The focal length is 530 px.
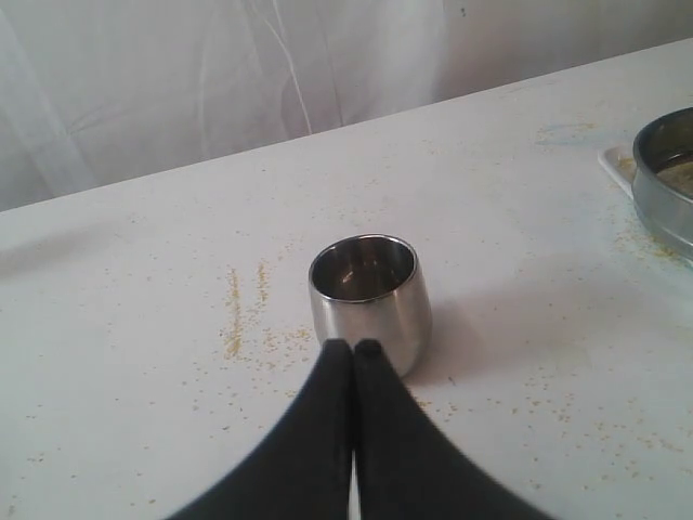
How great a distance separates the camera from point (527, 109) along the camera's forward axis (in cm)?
66.0

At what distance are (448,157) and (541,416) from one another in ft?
1.137

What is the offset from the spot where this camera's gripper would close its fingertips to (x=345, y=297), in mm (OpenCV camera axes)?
(-1, 8, 225)

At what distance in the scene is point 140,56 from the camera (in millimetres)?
708

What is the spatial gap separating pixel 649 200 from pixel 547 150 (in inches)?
6.30

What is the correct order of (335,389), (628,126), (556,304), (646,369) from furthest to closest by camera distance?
(628,126) → (556,304) → (646,369) → (335,389)

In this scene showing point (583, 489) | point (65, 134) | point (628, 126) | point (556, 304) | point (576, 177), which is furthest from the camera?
point (65, 134)

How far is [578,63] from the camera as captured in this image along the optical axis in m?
0.810

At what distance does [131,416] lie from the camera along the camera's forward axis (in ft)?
1.153

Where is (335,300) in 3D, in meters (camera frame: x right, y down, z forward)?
(-0.006, 0.036, 0.300)

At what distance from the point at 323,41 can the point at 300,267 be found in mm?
408

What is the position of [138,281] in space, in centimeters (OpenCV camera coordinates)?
(-18.8, 4.1, 48.6)

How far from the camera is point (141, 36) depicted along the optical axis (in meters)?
0.695

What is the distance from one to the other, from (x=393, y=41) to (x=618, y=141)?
34.3 cm

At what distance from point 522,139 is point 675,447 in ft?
1.275

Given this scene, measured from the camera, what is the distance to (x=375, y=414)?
85 mm

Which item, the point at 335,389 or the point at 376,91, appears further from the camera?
the point at 376,91

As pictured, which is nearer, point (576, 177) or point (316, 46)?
point (576, 177)

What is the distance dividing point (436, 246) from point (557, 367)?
0.151 m

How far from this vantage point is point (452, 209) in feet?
1.606

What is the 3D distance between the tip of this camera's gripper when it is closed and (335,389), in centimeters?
2.8

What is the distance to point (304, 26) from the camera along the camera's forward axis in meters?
0.723

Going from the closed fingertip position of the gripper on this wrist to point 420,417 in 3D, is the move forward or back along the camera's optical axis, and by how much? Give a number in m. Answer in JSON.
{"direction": "back", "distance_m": 0.035}

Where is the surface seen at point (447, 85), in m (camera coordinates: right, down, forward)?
(0.152, -0.224, 0.793)

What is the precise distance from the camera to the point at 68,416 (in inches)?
14.31

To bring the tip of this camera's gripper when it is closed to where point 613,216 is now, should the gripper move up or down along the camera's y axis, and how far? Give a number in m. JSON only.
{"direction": "up", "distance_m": 0.048}

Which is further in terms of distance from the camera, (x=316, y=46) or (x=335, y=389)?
(x=316, y=46)
